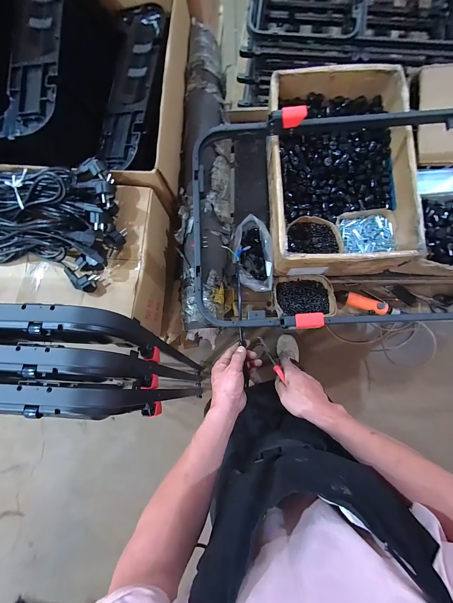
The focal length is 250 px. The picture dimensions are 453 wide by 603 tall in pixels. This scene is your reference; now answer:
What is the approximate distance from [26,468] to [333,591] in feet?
5.898

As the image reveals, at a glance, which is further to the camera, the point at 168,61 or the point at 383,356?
the point at 383,356

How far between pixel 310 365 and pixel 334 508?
46.53 inches

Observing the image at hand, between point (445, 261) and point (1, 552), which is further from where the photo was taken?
point (1, 552)

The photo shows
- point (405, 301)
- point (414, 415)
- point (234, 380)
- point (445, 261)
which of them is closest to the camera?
point (234, 380)

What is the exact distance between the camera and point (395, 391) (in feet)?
4.547

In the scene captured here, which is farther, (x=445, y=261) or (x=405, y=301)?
(x=405, y=301)

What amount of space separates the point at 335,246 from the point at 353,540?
636mm

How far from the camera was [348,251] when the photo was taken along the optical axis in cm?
72.3

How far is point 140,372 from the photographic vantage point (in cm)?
55.9

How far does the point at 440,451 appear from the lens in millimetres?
1202

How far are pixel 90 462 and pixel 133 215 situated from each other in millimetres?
1528

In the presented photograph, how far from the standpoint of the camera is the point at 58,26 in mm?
579

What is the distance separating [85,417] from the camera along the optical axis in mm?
437

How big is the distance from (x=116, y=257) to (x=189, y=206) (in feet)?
0.707

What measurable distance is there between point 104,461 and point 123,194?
1.529 m

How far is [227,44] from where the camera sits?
168.5cm

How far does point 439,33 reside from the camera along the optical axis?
4.522ft

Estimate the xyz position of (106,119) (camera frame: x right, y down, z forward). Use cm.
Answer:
(-30.0, -45.6, 63.7)

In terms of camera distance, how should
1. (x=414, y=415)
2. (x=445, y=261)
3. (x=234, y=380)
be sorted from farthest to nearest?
(x=414, y=415) → (x=445, y=261) → (x=234, y=380)

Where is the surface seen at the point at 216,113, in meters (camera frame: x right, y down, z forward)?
(-0.027, -0.493, 0.669)

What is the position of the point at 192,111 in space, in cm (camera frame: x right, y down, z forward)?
(-9.0, -50.2, 67.3)

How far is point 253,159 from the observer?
0.858 meters
